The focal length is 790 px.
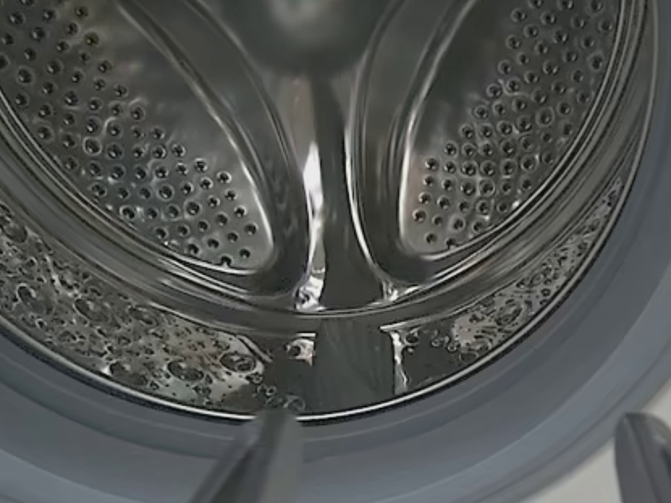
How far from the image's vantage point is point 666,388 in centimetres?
27.1

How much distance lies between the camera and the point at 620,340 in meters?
0.262

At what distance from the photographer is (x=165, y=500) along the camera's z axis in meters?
0.301

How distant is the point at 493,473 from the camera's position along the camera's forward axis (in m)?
0.290
